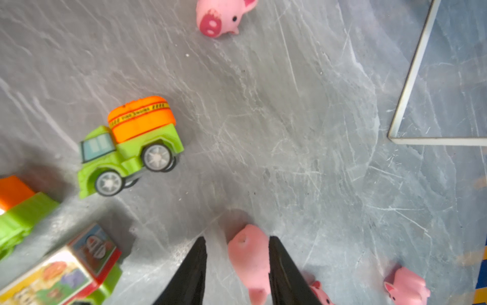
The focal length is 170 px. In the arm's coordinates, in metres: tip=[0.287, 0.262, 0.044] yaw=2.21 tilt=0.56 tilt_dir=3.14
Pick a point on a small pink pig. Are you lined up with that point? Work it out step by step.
Small pink pig: pixel (408, 291)
Spot straight below the gripper: (223, 221)
Error right in the picture ≈ 0.205 m
Error up in the picture ≈ -0.096 m
Picture right, in the arm's axes = (cos(yaw), sin(yaw)) = (cos(2.21), sin(2.21)) = (-0.597, 0.803)
Picture up, in the arm's axes = (-sin(yaw), cos(yaw)) = (-0.803, -0.597)
Move = error right × picture right + error up × picture up = 0.205 × (-0.597, 0.803) + (-0.096) × (-0.803, -0.597) = (-0.045, 0.222) m
Target = tip + move = (0.287, 0.262) + (-0.045, 0.222) = (0.242, 0.484) m
Length of the move = √((-0.045)² + 0.222²) = 0.227 m
Lined up (within 0.02 m)? 0.227 ≥ 0.02, so no
